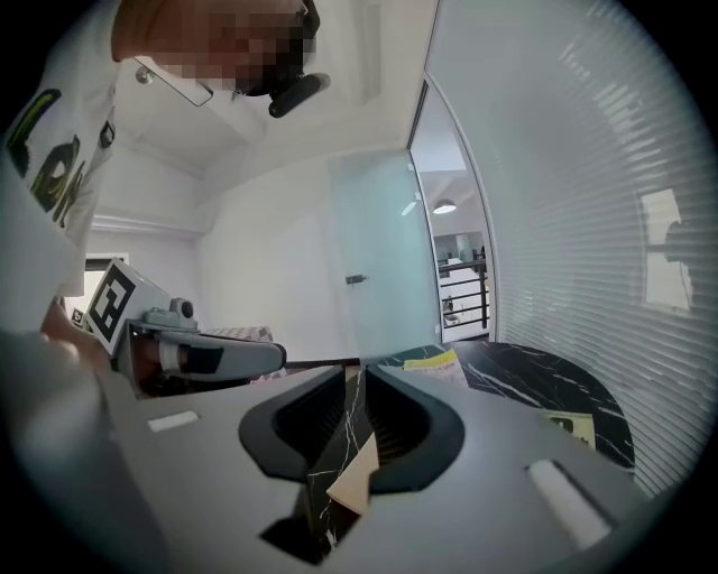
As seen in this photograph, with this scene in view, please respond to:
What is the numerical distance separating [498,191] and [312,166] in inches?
72.37

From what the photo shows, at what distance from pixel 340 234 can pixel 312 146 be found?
1222 millimetres

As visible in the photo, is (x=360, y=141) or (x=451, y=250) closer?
(x=360, y=141)

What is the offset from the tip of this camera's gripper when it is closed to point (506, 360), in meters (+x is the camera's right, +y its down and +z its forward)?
(0.509, 0.207, 0.329)

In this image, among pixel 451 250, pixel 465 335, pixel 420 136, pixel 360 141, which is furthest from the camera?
pixel 451 250

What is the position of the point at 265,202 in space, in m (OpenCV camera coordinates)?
(-1.104, -0.967, 1.747)

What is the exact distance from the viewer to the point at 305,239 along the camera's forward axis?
172.8 centimetres

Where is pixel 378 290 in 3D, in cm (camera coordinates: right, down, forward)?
(20.2, 7.2, 169.2)

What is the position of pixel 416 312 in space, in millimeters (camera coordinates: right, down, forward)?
(605, 296, 1693)

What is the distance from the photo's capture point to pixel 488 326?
6.367 ft

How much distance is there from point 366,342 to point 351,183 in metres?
1.698

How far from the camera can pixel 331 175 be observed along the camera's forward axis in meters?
1.627

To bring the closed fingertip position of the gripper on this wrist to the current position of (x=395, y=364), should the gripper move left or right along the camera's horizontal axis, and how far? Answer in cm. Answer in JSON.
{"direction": "right", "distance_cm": 14.8}

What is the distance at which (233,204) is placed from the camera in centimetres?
179.7

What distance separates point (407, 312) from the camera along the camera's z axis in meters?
1.696

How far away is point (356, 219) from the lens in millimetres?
1647

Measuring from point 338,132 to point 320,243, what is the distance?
1.431 metres

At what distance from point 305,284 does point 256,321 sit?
2.730 feet

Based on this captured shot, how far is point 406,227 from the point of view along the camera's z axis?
163.0 centimetres

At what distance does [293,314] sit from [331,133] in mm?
2222

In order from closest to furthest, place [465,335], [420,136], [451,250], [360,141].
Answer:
[420,136] → [360,141] → [465,335] → [451,250]

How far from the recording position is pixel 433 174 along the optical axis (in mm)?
1840

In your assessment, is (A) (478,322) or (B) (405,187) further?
(A) (478,322)

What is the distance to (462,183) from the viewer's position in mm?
2616

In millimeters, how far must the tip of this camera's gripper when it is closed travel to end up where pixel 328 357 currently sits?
1923

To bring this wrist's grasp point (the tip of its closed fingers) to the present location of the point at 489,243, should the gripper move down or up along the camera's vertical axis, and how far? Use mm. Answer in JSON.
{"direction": "up", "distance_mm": 251}

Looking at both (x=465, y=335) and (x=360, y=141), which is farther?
(x=465, y=335)
